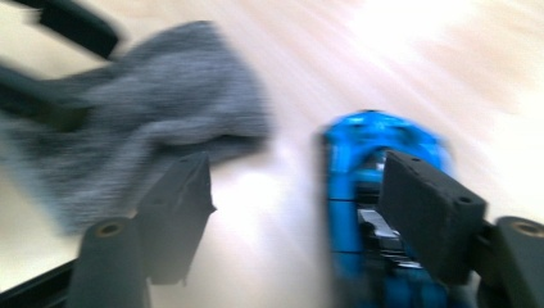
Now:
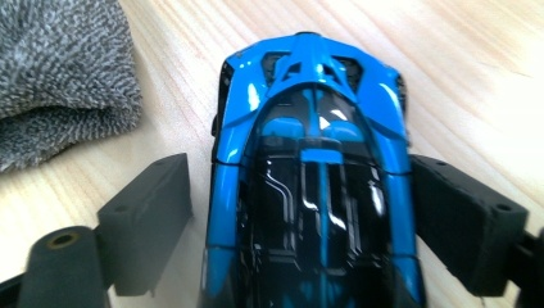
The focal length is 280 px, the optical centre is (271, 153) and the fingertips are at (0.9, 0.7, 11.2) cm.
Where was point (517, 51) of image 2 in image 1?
[509, 98]
